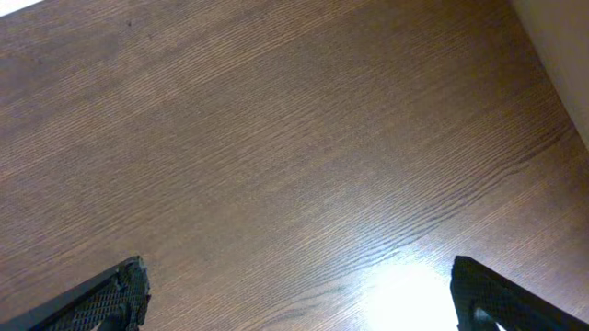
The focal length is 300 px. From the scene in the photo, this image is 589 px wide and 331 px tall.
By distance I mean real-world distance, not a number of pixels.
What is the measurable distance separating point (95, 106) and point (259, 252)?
22.7cm

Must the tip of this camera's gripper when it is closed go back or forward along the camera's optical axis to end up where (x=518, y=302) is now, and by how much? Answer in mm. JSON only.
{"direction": "back", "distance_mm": 28}

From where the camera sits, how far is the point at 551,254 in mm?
366

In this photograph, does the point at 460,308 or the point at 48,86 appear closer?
the point at 460,308

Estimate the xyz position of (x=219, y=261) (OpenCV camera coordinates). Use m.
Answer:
(-0.076, 0.102, 0.311)

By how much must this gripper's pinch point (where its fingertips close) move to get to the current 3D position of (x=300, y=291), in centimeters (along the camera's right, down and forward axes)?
(1.0, 10.2, 22.7)

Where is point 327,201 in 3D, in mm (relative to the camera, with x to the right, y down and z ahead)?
(39, 41, 330)

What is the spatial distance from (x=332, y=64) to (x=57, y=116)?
0.960 ft

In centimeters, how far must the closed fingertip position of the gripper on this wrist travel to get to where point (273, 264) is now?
23.6

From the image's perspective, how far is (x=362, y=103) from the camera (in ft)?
1.122

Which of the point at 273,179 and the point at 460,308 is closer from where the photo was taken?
the point at 460,308

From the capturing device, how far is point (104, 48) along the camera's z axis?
0.307 m

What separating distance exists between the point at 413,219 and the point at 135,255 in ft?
0.994

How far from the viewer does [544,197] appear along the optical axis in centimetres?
36.9

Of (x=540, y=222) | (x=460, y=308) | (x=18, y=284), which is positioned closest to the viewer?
(x=460, y=308)

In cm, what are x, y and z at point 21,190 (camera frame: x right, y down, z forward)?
(-26.4, 2.6, 28.9)

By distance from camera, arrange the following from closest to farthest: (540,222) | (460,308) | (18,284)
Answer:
(460,308)
(18,284)
(540,222)

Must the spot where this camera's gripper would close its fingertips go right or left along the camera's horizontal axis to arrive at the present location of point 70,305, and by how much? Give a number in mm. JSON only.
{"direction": "left", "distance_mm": 48}

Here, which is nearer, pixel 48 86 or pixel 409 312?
pixel 48 86

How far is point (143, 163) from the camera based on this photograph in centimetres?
30.6

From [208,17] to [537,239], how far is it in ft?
1.544

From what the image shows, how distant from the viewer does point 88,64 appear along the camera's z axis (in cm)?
30.4

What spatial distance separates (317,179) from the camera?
33.0cm

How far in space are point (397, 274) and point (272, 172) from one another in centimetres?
18.2

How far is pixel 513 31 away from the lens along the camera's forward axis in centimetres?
37.6

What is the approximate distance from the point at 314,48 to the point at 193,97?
5.70 inches

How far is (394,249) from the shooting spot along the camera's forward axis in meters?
0.338
